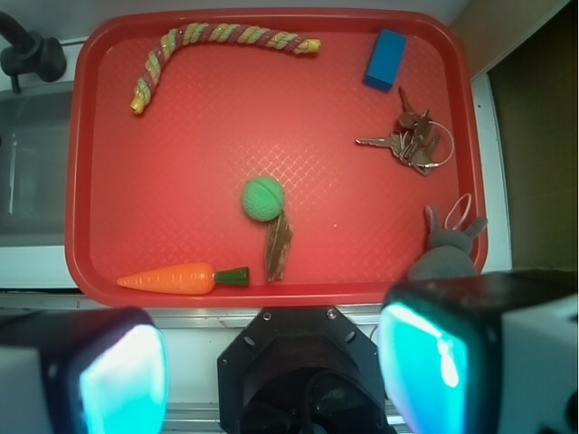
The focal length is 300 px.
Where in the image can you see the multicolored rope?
(219, 33)

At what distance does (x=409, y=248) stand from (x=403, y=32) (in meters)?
0.24

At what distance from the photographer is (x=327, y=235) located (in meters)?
0.30

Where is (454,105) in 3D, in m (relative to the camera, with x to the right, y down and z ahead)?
(0.191, -0.124, 0.305)

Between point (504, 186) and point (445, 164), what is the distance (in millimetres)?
75

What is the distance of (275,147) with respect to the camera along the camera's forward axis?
0.30 meters

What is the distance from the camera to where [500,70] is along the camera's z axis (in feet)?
0.98

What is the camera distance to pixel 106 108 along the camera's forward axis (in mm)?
301

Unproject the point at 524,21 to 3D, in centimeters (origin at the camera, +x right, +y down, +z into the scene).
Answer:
(22.1, -17.8, 23.0)

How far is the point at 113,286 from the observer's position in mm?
284

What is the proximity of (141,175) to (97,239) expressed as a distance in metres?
0.08

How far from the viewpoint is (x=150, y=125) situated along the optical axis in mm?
300

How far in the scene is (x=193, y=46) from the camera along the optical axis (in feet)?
1.01

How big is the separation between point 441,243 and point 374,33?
0.777 feet

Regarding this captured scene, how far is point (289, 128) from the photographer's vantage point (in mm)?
303
